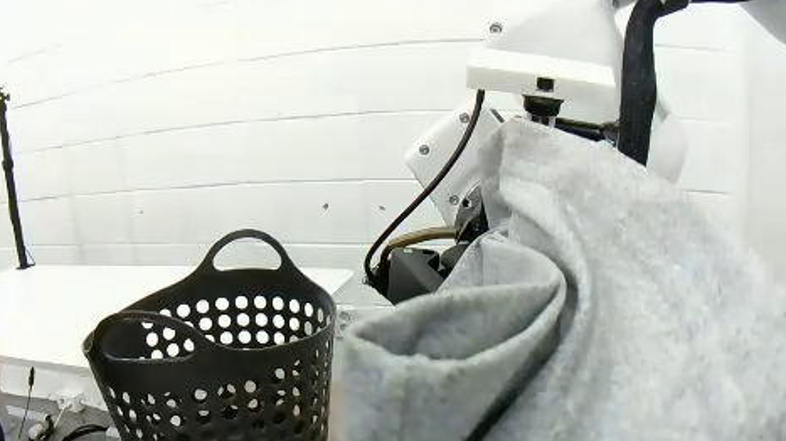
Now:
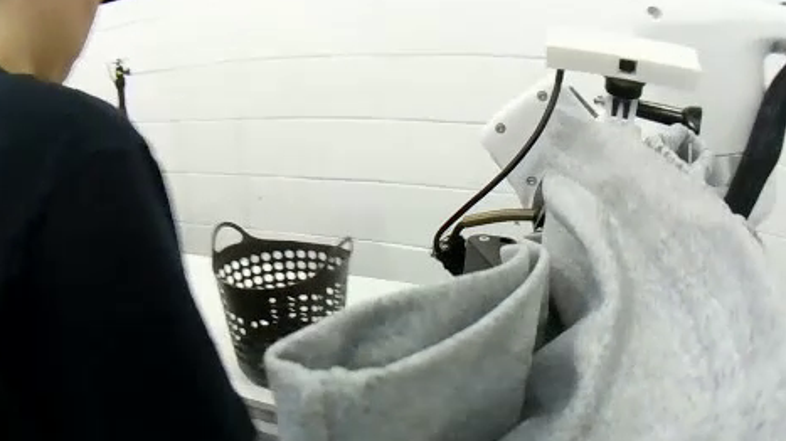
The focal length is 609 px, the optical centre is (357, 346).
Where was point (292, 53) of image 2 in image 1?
[161, 69]
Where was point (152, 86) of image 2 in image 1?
[40, 115]
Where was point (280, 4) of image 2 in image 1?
[149, 24]
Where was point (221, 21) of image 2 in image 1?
[98, 46]
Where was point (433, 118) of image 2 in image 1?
[292, 116]
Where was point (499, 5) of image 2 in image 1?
[347, 1]
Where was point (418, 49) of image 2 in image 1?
[274, 52]
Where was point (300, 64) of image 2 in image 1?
[169, 79]
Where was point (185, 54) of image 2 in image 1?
[68, 81]
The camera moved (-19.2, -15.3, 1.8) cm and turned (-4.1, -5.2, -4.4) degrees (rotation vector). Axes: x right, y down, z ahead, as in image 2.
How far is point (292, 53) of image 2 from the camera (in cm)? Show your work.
In image 1: (161, 69)
Lens distortion: too large to triangulate
Depth by eye ≈ 167.0 cm
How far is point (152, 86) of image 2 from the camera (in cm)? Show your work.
In image 1: (40, 115)
Lens distortion: too large to triangulate
Depth by eye ≈ 190.9 cm
